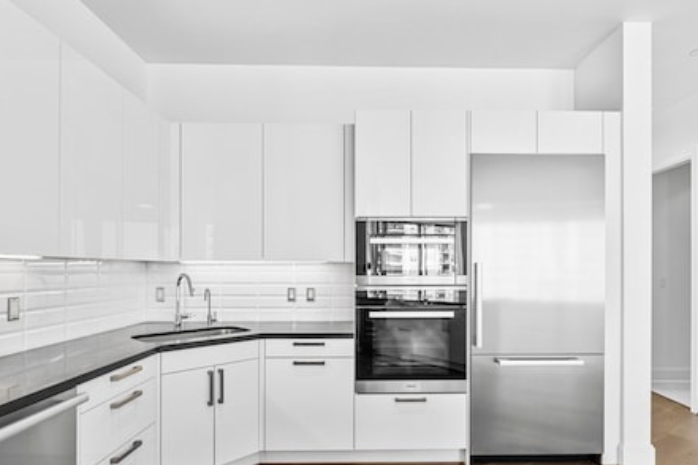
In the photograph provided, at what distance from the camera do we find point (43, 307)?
2469mm

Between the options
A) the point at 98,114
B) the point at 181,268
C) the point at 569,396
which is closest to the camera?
the point at 98,114

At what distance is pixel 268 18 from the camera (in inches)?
121

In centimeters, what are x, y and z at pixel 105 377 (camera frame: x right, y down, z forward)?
(-97, 59, 199)

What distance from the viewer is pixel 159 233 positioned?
3.08 metres

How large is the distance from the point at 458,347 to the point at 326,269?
1.12 meters

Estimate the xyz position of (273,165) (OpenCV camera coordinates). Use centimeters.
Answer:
(-49, -43, 330)

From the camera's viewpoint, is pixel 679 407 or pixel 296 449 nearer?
pixel 296 449

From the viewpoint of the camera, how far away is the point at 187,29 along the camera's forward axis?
3248 mm

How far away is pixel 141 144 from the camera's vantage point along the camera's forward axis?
2894 mm

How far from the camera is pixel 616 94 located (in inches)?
121

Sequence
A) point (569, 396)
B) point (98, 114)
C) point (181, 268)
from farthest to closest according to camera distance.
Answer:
point (181, 268) → point (569, 396) → point (98, 114)

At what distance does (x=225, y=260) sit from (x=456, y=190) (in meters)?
1.56

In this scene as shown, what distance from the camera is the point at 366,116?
10.2ft

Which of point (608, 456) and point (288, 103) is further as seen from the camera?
point (288, 103)

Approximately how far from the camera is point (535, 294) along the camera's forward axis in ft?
9.57

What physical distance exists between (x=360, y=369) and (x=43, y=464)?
5.69 ft

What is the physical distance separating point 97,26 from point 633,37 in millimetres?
3239

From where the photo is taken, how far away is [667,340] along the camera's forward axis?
5.02m

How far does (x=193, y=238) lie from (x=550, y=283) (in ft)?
7.45

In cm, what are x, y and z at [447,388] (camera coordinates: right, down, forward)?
(61, 96, 294)

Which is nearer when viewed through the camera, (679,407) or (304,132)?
(304,132)

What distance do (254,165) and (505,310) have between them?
185 centimetres
